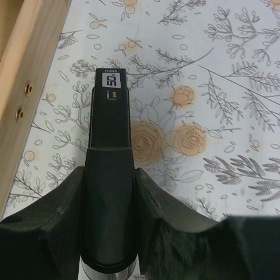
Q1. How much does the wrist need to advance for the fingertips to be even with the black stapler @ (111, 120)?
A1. 3 centimeters from the fingertips.

